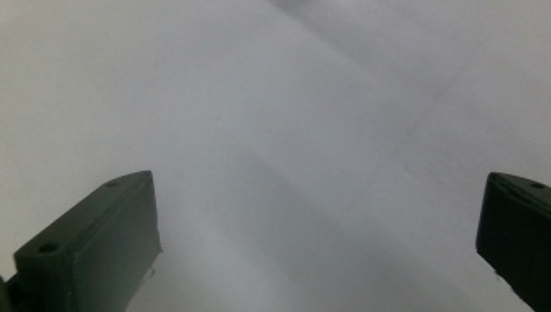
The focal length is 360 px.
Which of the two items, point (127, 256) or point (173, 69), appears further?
point (173, 69)

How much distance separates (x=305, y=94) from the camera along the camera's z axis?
0.162 meters

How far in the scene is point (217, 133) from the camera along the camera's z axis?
0.158m

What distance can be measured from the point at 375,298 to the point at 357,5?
0.137 m

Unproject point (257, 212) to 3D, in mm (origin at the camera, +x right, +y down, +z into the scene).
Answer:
(-7, 23, 144)

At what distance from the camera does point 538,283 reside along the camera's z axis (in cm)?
7.3

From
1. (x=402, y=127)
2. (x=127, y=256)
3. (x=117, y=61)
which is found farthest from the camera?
(x=117, y=61)

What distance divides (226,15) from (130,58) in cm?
5.1

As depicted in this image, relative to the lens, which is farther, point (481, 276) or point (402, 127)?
point (402, 127)

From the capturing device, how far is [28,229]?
0.147m

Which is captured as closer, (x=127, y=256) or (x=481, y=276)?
(x=127, y=256)

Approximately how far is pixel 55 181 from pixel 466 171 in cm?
17.3

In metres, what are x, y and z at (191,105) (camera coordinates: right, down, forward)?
(-0.038, -0.023, 0.163)

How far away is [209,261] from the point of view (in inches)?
5.45

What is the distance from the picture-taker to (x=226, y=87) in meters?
0.166

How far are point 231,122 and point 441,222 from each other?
9.7 cm

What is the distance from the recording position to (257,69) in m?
0.168

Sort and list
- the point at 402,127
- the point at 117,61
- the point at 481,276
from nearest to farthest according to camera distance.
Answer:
the point at 481,276 < the point at 402,127 < the point at 117,61

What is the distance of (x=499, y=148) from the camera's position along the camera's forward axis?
14.8cm

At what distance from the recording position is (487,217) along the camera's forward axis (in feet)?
0.286

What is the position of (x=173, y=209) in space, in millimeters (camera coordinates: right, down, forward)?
(-42, 22, 147)

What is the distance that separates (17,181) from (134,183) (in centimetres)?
10.3

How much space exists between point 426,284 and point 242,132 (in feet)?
0.314
